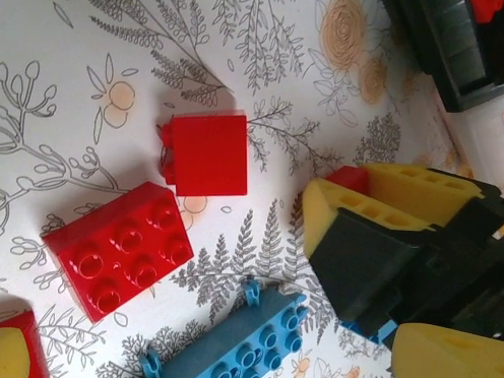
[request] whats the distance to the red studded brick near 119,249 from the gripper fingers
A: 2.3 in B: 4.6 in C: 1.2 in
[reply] A
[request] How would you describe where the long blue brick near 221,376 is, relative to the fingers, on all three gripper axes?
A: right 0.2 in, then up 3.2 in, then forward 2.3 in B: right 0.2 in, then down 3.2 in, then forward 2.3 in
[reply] B
